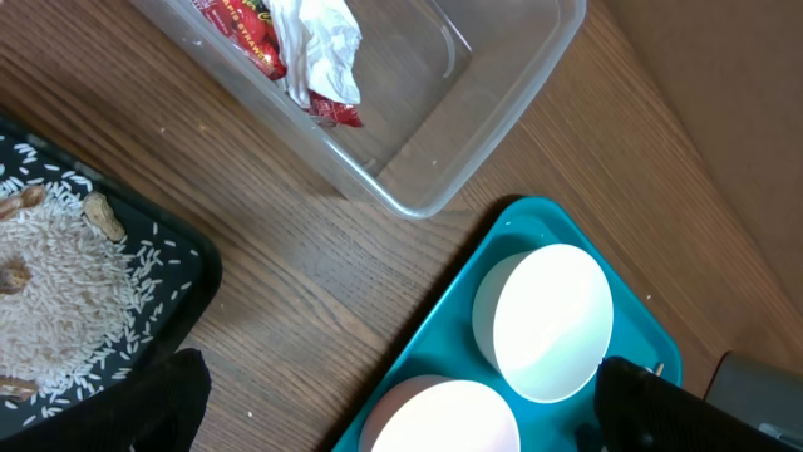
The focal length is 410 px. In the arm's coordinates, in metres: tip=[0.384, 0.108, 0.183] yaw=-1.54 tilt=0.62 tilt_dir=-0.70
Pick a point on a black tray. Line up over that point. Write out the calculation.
Black tray: at (198, 270)
Spot straight below the gripper: (274, 275)
Offset right in the image ≈ -0.045 m
Offset up in the image ≈ 0.005 m
Image right, in the arm's axes = (cos(yaw), sin(yaw)) = (cos(-1.54), sin(-1.54)) = (0.031, -1.000)
Image up, in the arm's axes = (-sin(yaw), cos(yaw)) = (1.000, 0.031)
Move = offset right × image right + offset up × image up = -0.045 × (0.031, -1.000) + 0.005 × (1.000, 0.031) = (0.004, 0.045) m
New position = tip + move = (0.384, 0.108) + (0.004, 0.045) = (0.388, 0.153) m
Length of the move = √(0.004² + 0.045²) = 0.045 m
Already lined up (within 0.02 m)? 0.045 ≥ 0.02, so no
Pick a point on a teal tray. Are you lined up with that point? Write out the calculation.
Teal tray: at (533, 225)
Spot straight below the gripper: (274, 275)
Offset right in the image ≈ 0.214 m
Offset up in the image ≈ 0.035 m
Image right, in the arm's axes = (cos(yaw), sin(yaw)) = (cos(-1.54), sin(-1.54)) = (0.031, -1.000)
Image up, in the arm's axes = (-sin(yaw), cos(yaw)) = (1.000, 0.031)
Move = offset right × image right + offset up × image up = 0.214 × (0.031, -1.000) + 0.035 × (1.000, 0.031) = (0.042, -0.213) m
New position = tip + move = (0.384, 0.108) + (0.042, -0.213) = (0.426, -0.105) m
Length of the move = √(0.042² + (-0.213)²) = 0.217 m
Lined up (within 0.02 m)? 0.217 ≥ 0.02, so no
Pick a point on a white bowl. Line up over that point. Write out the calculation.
White bowl: at (542, 315)
Spot straight below the gripper: (274, 275)
Offset right in the image ≈ 0.215 m
Offset up in the image ≈ -0.041 m
Image right, in the arm's axes = (cos(yaw), sin(yaw)) = (cos(-1.54), sin(-1.54)) = (0.031, -1.000)
Image up, in the arm's axes = (-sin(yaw), cos(yaw)) = (1.000, 0.031)
Move = offset right × image right + offset up × image up = 0.215 × (0.031, -1.000) + (-0.041) × (1.000, 0.031) = (-0.034, -0.216) m
New position = tip + move = (0.384, 0.108) + (-0.034, -0.216) = (0.350, -0.108) m
Length of the move = √((-0.034)² + (-0.216)²) = 0.219 m
Already lined up (within 0.02 m)? 0.219 ≥ 0.02, so no
